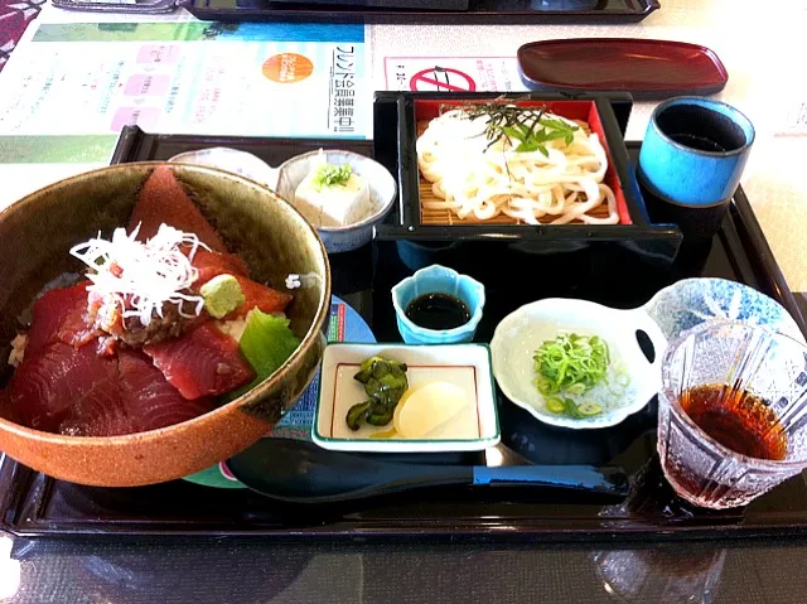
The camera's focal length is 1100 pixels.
At full length, the black spoon located at (386,477) measures close to 20.5 centimetres.
The distance from the camera to the red lacquer tray located at (622,66) is 86.2 centimetres.
From one end to the other, the red lacquer tray located at (622,66) is roughly 16.2 centimetres.
